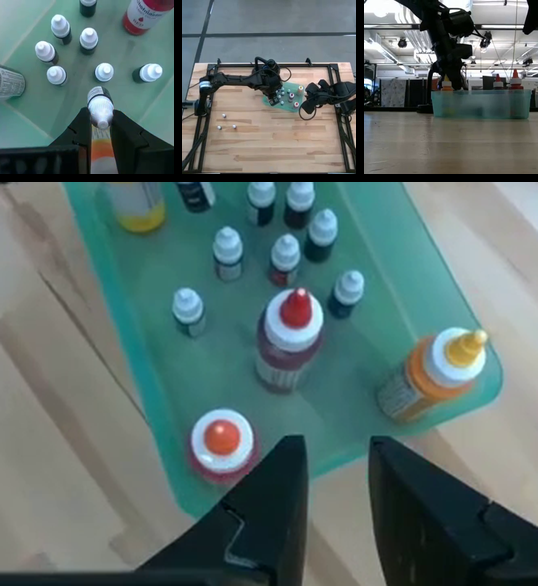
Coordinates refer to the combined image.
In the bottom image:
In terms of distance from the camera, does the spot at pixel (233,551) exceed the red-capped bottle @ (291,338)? no
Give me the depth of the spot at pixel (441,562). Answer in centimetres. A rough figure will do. 7 cm
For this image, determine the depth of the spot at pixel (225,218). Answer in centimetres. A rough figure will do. 37 cm
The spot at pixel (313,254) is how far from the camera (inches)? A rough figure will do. 14 in
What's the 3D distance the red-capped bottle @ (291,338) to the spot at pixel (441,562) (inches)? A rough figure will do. 7 in
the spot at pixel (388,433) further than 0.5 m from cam no
